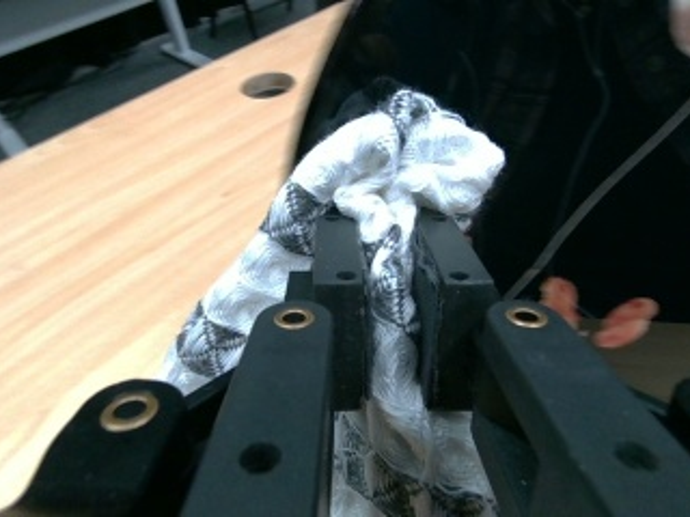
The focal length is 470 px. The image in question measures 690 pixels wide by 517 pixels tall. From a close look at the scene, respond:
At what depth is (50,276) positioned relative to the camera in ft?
0.938

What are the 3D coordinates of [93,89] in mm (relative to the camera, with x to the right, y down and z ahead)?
(-997, -672, 1856)

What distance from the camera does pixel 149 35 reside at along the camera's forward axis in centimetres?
203.0

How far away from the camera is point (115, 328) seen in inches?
10.06

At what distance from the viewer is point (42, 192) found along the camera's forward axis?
34.4 cm

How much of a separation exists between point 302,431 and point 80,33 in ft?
7.378

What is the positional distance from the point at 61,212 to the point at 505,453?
1.138ft

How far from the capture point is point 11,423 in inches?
8.74

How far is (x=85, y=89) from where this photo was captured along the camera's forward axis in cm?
186.1

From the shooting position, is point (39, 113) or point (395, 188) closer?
point (395, 188)

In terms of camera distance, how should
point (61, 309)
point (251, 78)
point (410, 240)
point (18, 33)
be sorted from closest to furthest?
point (410, 240), point (61, 309), point (251, 78), point (18, 33)

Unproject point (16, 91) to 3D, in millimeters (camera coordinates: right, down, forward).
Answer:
(-1240, -631, 1763)

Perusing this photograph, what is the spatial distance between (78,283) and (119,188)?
9.0 cm

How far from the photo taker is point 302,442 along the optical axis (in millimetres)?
52

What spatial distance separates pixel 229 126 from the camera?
38.8cm

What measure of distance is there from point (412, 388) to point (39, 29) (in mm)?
1993

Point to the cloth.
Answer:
(410, 162)
